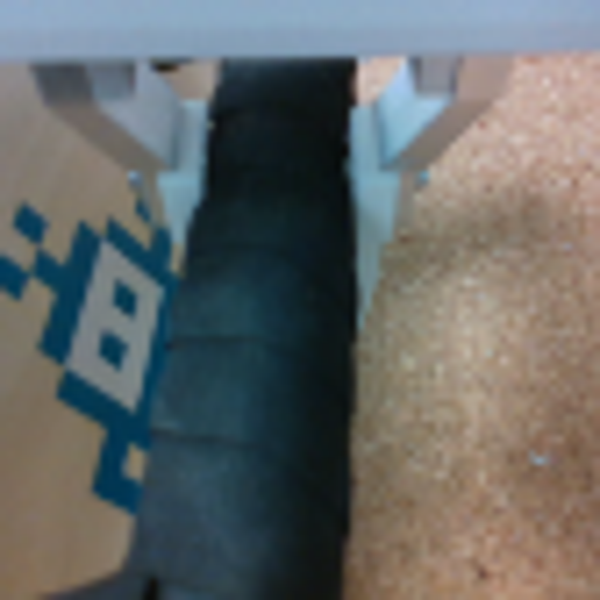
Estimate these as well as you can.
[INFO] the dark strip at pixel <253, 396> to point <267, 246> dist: 31 mm.
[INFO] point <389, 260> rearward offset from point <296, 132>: 166 mm.
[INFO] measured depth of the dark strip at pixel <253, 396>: 127 mm.
